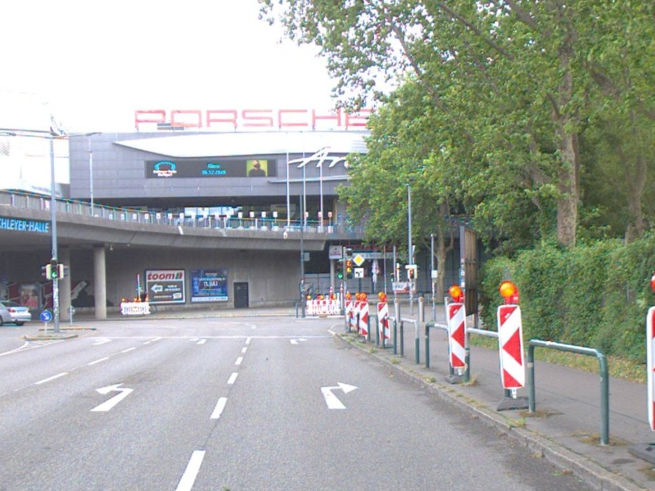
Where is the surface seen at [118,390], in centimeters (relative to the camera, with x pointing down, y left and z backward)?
(236, 356, -1895)

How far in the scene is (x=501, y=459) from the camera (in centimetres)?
1048

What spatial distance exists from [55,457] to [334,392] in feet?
24.9

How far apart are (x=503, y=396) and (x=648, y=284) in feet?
20.3

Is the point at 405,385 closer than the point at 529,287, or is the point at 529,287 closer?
the point at 405,385

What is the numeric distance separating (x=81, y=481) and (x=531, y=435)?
467cm

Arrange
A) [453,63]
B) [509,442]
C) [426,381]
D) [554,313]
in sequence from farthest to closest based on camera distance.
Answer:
[453,63] → [554,313] → [426,381] → [509,442]

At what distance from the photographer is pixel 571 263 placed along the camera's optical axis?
25370 mm

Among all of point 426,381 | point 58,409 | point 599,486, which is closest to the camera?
point 599,486

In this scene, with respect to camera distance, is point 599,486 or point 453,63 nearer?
point 599,486

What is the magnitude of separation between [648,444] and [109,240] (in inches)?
2853

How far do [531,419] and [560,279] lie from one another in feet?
45.2

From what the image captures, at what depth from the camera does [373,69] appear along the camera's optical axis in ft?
135

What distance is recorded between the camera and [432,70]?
35448mm

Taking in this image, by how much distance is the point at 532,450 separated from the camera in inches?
426

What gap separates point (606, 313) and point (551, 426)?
1231 centimetres

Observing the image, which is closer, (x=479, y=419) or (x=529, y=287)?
(x=479, y=419)

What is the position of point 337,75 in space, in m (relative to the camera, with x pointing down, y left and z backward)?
(-5.93, -0.37, -40.89)

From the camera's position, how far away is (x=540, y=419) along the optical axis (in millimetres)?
12488

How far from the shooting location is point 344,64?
129 feet

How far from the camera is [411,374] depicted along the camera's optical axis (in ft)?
69.6

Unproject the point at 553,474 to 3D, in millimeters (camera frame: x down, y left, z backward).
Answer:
(1891, -1955, -9427)

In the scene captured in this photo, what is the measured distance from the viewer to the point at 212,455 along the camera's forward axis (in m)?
10.9
